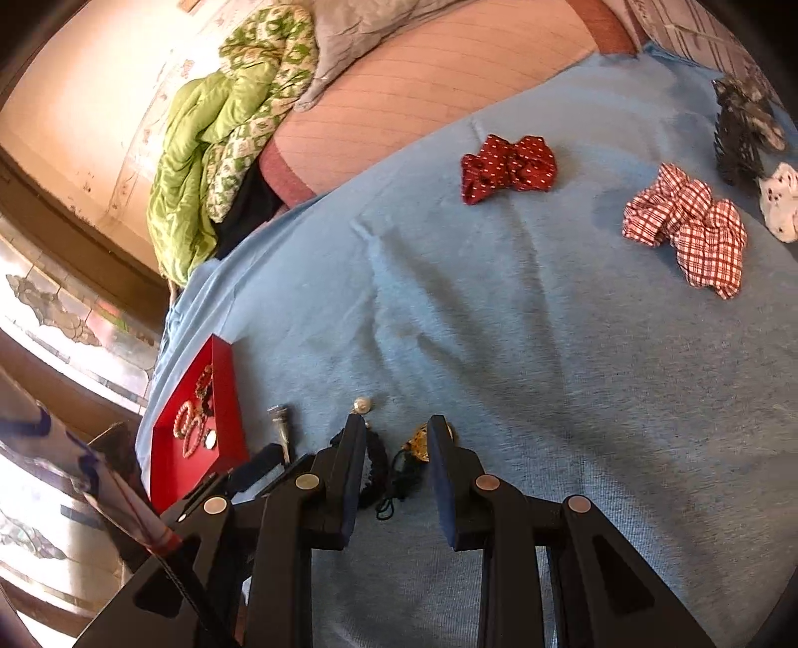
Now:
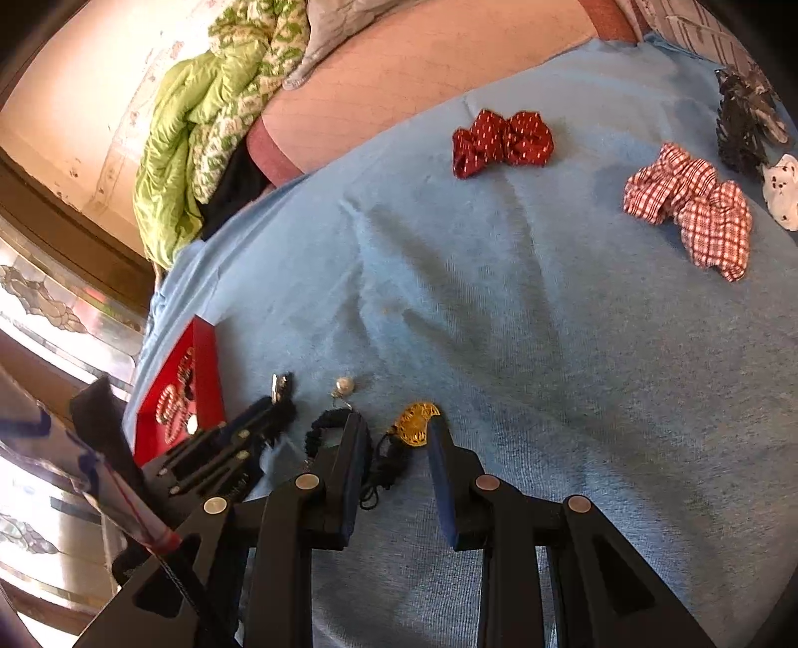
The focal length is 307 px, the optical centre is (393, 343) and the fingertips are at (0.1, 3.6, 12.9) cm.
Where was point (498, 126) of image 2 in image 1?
[504, 153]
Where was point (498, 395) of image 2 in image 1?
[505, 415]
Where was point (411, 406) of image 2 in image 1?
[424, 425]
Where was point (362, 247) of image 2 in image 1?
[376, 272]
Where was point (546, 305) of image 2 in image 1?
[549, 328]
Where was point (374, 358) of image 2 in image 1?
[389, 379]
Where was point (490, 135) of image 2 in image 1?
[496, 161]
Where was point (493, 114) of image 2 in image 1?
[499, 139]
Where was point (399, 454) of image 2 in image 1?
[413, 468]
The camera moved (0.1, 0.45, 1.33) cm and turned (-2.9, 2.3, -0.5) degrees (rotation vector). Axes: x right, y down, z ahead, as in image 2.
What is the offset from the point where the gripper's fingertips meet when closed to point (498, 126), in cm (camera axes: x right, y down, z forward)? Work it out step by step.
In image 1: (504, 153)
Lens distortion: too large to triangulate
Estimated depth ~ 18.5 cm
Right of the camera ~ 8.2 cm
Down from the camera ~ -17.0 cm
From the fingertips = (right, down, depth) - fingertips = (8.2, -17.0, 18.5) - (0.1, 3.6, 12.9) = (8.1, -20.6, 5.6) cm
Would the fingertips close on that exact spot? no
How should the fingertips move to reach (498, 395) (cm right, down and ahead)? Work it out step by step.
In image 1: (505, 415)
Lens distortion: small
Corrected for the turn = (505, 415) rotated by (2.9, -2.3, 0.5) degrees = (490, 399)
Shift in x = 490 - 498 = -8 px, too small to triangulate
Estimated depth ~ 14.0 cm
Right of the camera ~ 5.0 cm
Down from the camera ~ 2.5 cm
From the fingertips = (right, down, depth) - fingertips = (5.0, 2.5, 14.0) - (0.1, 3.6, 12.9) = (4.9, -1.1, 1.1) cm
Would the fingertips close on that exact spot? maybe
